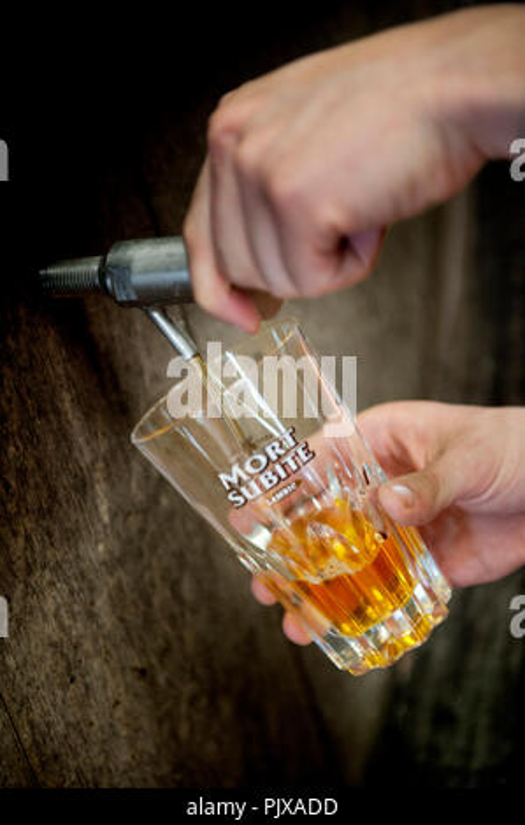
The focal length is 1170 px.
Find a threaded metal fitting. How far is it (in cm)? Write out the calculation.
Location: (74, 278)
Endpoints: (41, 281), (102, 272)
Span in the image = √((102 - 41)² + (281 - 272)²) = 62 px
True span ≈ 2.2 cm
Depth = focal length · true span / span in the image = 1170 · 2.2 / 62 = 41.5 cm
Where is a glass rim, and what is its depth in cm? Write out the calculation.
Location: (213, 360)
Endpoints: (130, 437), (294, 316)
Span in the image = √((294 - 130)² + (437 - 316)²) = 204 px
True span ≈ 7.5 cm
Depth = focal length · true span / span in the image = 1170 · 7.5 / 204 = 43.0 cm
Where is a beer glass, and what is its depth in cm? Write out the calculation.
Location: (297, 494)
Endpoints: (199, 357), (406, 648)
Span in the image = √((406 - 199)² + (648 - 357)²) = 357 px
True span ≈ 13.6 cm
Depth = focal length · true span / span in the image = 1170 · 13.6 / 357 = 44.6 cm
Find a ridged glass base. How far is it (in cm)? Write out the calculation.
Location: (392, 629)
Endpoints: (338, 666), (448, 588)
Span in the image = √((448 - 338)² + (666 - 588)²) = 135 px
True span ≈ 5.5 cm
Depth = focal length · true span / span in the image = 1170 · 5.5 / 135 = 47.7 cm
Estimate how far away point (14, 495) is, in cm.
43.1
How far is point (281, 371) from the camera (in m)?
0.432
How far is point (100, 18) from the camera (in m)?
0.487
